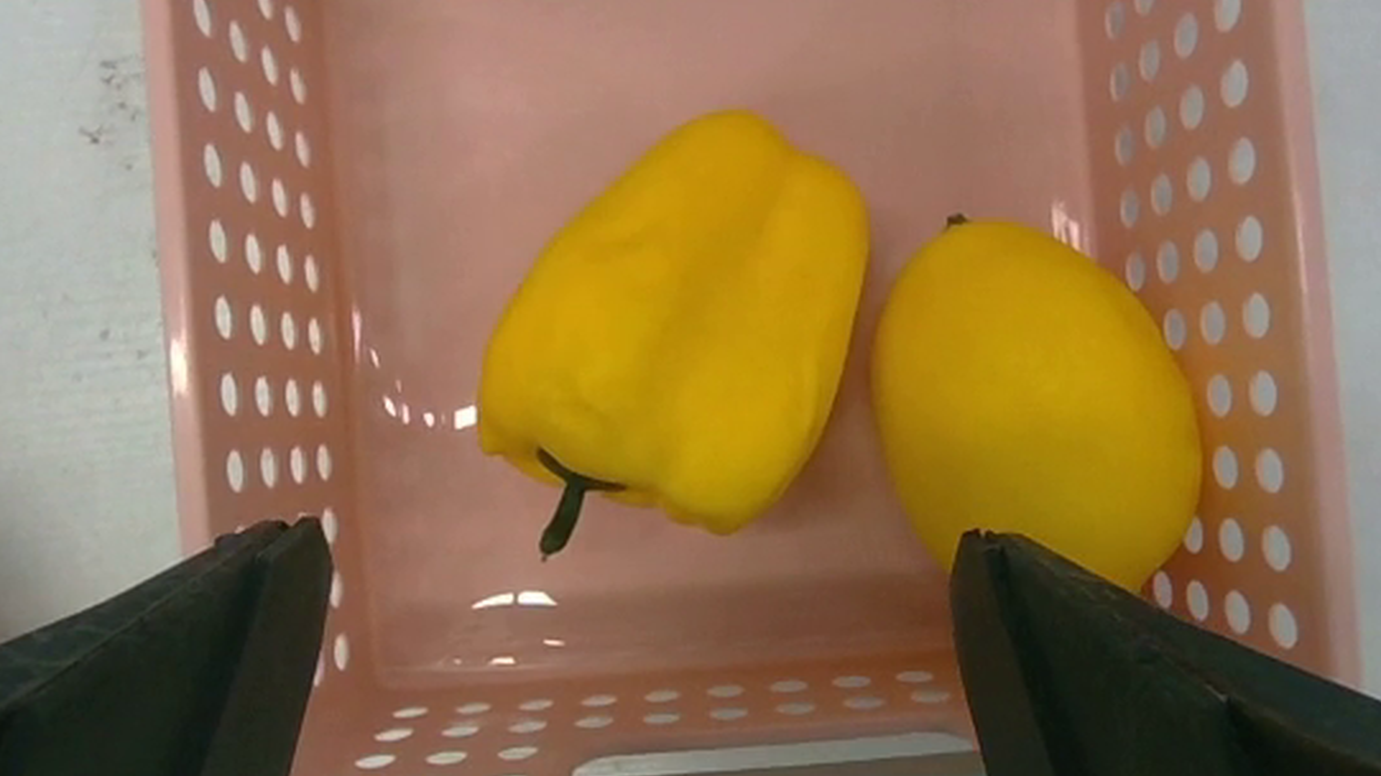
Question: I need the yellow pepper at the pink slatted basket at column 1001, row 16. Do I move it left or right in the picture?
Answer: right

Question: With respect to the pink slatted basket at column 1001, row 16, does the yellow pepper appear down or up in the frame?
Answer: down

Question: left or right: which way does the lemon go to reach the yellow pepper?
Answer: left

Question: Which way, up or down in the image, would the lemon have to slide to end up at the pink slatted basket at column 1001, row 16?
Answer: up

Question: Is the yellow pepper more than 1 inch wide?
Answer: yep

